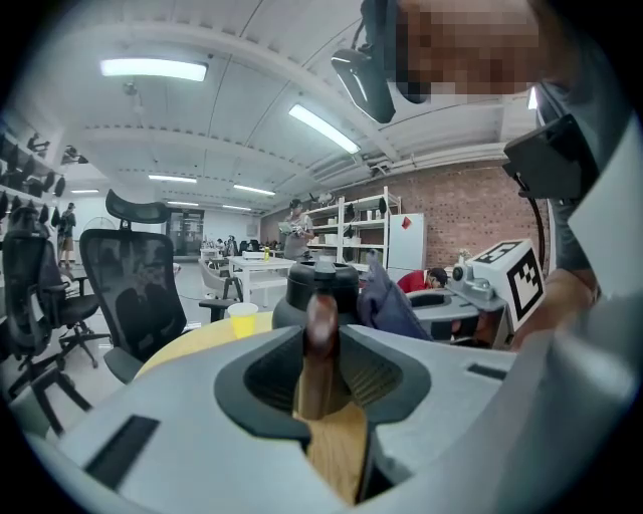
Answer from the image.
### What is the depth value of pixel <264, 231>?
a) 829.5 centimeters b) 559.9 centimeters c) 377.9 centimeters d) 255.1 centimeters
b

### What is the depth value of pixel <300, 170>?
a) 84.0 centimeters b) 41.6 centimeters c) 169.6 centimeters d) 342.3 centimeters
d

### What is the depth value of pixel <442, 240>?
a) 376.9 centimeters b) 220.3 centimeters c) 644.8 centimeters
b

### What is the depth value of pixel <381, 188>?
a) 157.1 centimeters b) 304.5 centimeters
b

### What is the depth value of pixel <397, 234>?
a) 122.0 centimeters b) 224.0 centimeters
b

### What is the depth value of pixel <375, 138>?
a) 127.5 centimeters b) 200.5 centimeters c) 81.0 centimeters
b

